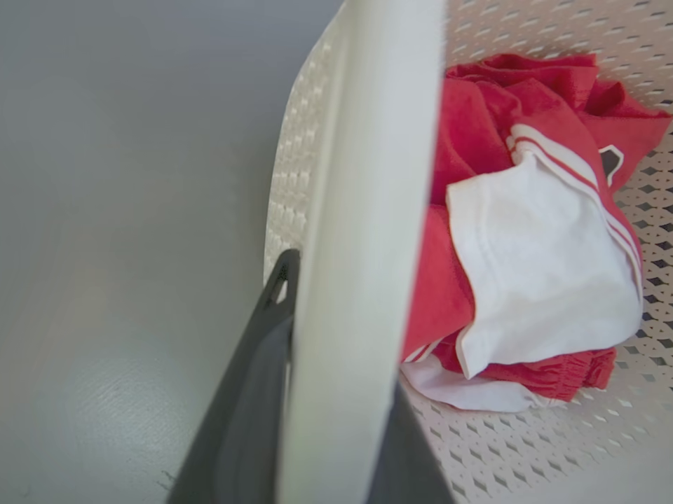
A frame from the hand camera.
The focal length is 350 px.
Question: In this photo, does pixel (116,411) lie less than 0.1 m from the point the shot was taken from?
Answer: No.

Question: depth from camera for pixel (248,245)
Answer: Its depth is about 0.212 m.

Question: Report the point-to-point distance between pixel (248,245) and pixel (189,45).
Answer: 0.128 m or so.

